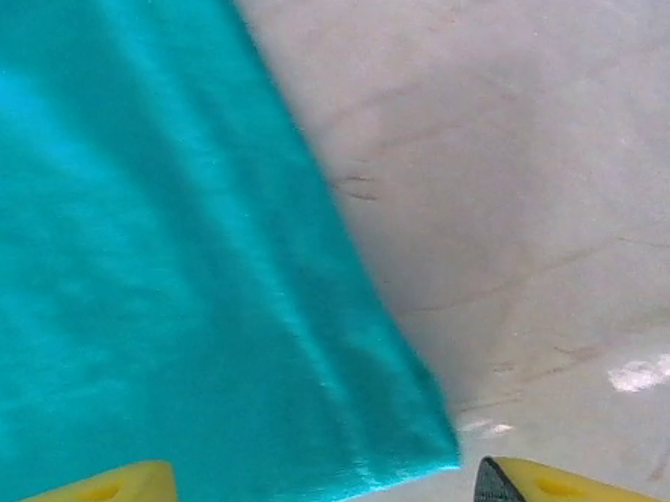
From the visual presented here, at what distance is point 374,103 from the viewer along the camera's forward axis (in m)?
0.11

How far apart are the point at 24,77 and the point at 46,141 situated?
1.3 cm

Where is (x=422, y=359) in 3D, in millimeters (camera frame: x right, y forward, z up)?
(17, 117, -21)

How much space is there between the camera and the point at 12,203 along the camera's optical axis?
0.406 ft

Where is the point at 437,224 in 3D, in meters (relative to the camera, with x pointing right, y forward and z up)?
(0.019, 0.111, 0.005)

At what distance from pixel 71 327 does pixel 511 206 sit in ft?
0.31

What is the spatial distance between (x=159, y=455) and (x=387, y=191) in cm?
7.5

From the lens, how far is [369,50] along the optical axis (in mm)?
106

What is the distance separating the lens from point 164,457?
126mm

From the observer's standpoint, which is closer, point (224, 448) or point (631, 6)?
point (631, 6)

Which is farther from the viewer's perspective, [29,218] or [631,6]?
[29,218]

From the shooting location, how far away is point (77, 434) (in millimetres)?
130

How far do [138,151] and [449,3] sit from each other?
0.210 feet

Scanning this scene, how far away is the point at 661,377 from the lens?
0.358 feet

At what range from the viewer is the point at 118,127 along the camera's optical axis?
0.381 feet

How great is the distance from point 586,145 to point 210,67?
0.07 m

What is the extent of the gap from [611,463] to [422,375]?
0.130 feet

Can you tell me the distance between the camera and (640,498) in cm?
7.5

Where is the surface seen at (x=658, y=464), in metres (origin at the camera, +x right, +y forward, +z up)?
(0.061, 0.112, -0.041)

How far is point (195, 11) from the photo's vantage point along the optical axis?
0.11 metres
